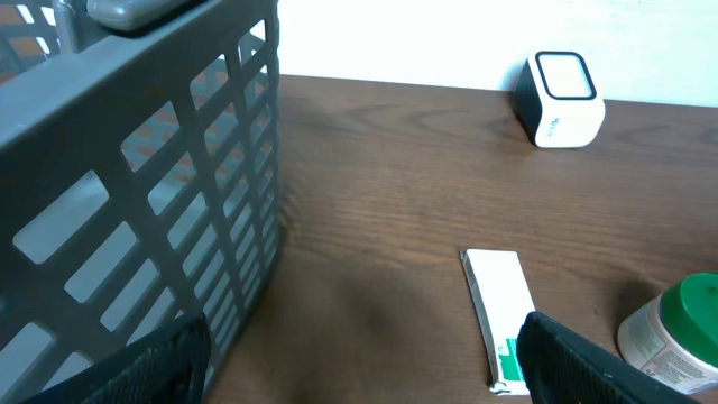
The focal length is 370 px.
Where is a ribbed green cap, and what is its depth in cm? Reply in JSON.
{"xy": [689, 301], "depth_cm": 25.6}
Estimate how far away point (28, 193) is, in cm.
7.7
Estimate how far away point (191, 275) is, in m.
0.171
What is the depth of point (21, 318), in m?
0.089
